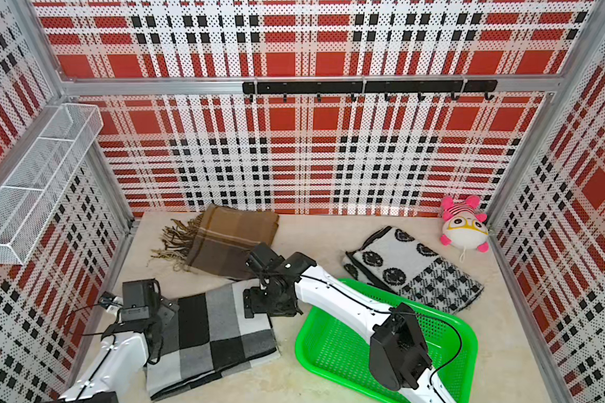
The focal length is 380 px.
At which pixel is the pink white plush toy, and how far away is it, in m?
(465, 227), 1.110 m
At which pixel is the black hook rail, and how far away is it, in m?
(319, 89), 0.899 m
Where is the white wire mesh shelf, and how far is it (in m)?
(16, 219), 0.721 m
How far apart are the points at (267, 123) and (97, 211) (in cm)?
56.0
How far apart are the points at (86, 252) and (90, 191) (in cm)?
17.6
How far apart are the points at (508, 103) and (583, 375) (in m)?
0.685
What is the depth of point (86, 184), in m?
1.069
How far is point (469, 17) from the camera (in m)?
0.819
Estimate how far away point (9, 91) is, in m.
0.774
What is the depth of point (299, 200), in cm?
125.6
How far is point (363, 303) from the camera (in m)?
0.652
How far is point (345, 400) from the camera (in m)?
0.870
